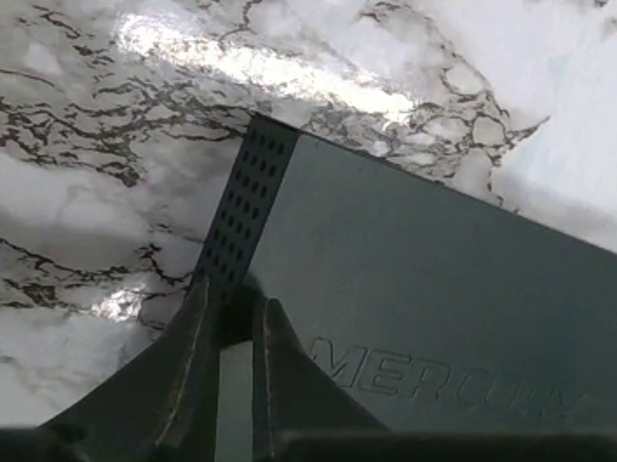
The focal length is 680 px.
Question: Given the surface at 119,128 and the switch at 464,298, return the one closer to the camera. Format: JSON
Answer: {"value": "surface at 119,128"}

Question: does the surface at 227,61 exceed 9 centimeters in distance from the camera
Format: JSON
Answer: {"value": true}

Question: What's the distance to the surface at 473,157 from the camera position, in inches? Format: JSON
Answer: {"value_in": 7.8}

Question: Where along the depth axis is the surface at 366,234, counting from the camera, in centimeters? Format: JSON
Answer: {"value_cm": 15.8}

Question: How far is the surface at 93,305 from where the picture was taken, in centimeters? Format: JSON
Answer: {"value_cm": 15.9}

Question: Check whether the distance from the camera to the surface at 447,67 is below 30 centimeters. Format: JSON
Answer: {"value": true}

